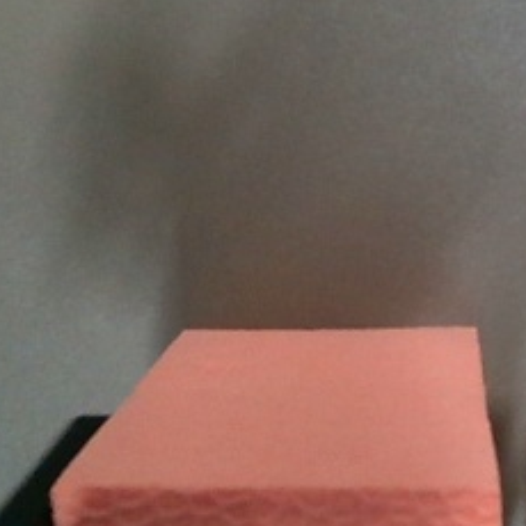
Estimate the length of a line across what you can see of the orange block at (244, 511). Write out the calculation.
Real span ~ 5.8 cm
Endpoints: (56, 514), (499, 507)
Apparent span = sqrt((499 - 56)**2 + (514 - 507)**2) = 443 px
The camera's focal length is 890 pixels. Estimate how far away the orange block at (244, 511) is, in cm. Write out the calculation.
Distance from the camera = focal length * real span / apparent span = 890 * 5.8 / 443 = 11.7 cm
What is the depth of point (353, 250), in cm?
17.4
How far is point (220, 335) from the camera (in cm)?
17.4
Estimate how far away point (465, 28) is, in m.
0.167
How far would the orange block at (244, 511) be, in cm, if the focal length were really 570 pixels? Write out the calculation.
Distance from the camera = focal length * real span / apparent span = 570 * 5.8 / 443 = 7.5 cm
